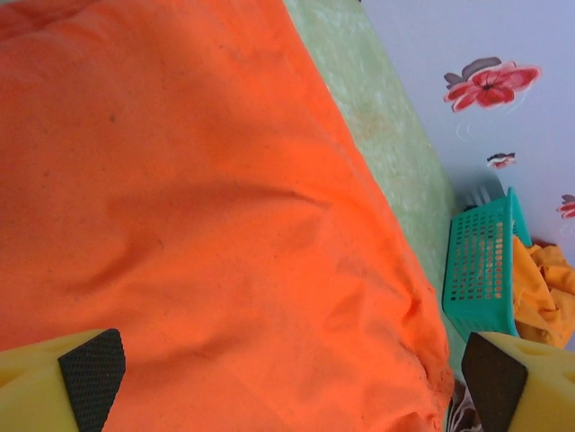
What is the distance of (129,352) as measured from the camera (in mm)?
177

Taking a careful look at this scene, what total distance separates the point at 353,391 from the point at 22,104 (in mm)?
300

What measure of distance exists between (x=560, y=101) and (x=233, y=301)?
0.544 meters

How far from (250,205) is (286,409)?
14.4 cm

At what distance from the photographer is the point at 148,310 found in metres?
0.188

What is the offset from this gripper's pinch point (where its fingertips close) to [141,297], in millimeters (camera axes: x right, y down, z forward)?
(-78, 13, 91)

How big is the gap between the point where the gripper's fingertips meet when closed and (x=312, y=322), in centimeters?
19.3

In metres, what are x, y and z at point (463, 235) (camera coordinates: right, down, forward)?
(0.308, 0.034, 0.617)

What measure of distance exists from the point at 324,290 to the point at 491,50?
16.18 inches

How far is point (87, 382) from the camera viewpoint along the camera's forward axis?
0.260 feet

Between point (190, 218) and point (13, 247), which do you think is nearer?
point (13, 247)

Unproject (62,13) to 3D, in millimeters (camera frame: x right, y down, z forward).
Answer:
(-116, -104, 180)

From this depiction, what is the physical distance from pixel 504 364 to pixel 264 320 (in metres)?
0.185

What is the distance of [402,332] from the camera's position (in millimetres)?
370

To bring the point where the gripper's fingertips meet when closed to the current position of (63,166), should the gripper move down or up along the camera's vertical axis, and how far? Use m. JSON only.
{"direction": "up", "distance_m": 0.053}

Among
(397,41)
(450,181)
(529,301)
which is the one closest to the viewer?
(397,41)

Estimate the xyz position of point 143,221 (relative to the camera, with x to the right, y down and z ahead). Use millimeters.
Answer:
(-79, 3, 192)

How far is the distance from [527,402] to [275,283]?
0.652 feet

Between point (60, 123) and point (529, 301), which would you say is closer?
point (60, 123)

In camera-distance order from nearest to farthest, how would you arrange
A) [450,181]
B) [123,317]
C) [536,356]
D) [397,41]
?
[536,356] < [123,317] < [397,41] < [450,181]

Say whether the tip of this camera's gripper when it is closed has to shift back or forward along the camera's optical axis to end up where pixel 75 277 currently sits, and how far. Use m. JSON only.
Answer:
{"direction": "forward", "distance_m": 0.070}

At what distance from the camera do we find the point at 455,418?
0.539 m

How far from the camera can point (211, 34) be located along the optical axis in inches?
9.49

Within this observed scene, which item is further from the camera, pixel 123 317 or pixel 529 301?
pixel 529 301

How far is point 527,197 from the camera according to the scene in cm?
65.7

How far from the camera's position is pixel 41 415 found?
65 mm

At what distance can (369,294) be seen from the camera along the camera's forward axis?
32.4 cm
